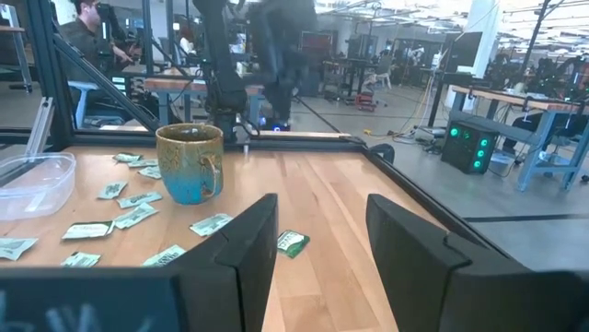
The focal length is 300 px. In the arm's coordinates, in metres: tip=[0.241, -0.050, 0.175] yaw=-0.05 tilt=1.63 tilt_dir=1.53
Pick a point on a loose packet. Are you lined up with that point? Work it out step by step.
Loose packet: pixel (294, 242)
Spot straight below the gripper: below the image
Error right in the image ≈ 0.005 m
Error up in the image ≈ 0.259 m
Image right, in the arm's axes = (cos(yaw), sin(yaw)) = (cos(-0.05), sin(-0.05)) = (0.999, -0.050)
Image up, in the arm's axes = (-sin(yaw), cos(yaw)) = (0.050, 0.999)
Move = error right × image right + error up × image up = 0.005 × (0.999, -0.050) + 0.259 × (0.050, 0.999) = (0.018, 0.258) m
New position = tip + move = (0.241, -0.050) + (0.018, 0.258) = (0.259, 0.208) m
Distance to move = √(0.018² + 0.258²) = 0.259 m
Lined up (within 0.02 m)? 0.259 ≥ 0.02, so no
